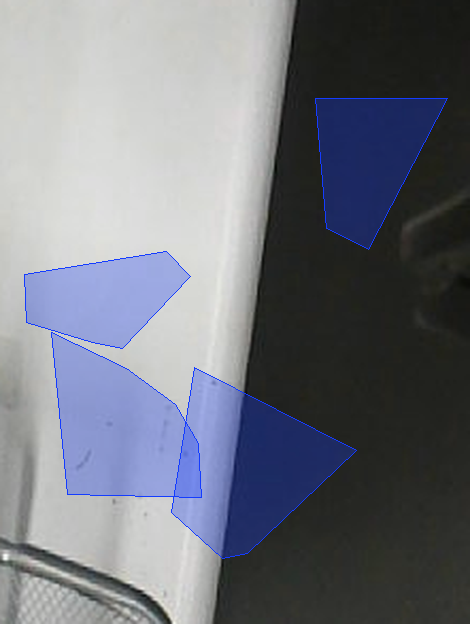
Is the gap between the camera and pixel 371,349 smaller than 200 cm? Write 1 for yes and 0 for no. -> 1
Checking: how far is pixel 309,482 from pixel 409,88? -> 44.8 cm
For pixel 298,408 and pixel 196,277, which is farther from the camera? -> Pixel 298,408
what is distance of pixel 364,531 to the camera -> 117.0 cm
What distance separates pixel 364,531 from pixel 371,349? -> 20.4 cm
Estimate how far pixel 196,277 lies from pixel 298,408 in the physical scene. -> 76.5 cm
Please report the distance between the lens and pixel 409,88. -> 109.2 cm
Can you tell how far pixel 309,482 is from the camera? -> 118.9 cm
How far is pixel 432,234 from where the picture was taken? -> 10.5 cm
